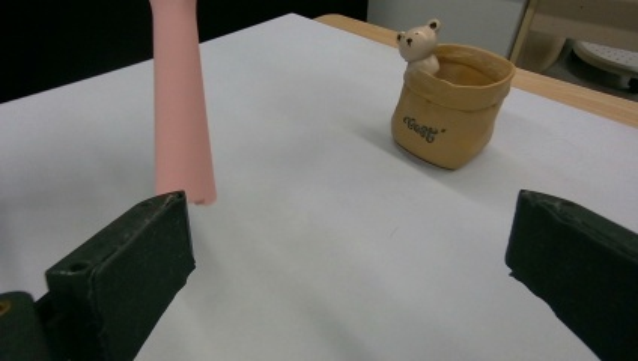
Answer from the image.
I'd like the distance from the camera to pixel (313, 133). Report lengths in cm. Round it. 32
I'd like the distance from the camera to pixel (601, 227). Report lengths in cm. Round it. 7
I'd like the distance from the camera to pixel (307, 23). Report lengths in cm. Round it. 57
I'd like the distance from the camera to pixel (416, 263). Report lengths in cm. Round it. 21
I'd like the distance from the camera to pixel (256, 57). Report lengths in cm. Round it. 47
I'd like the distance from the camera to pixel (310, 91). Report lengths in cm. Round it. 39
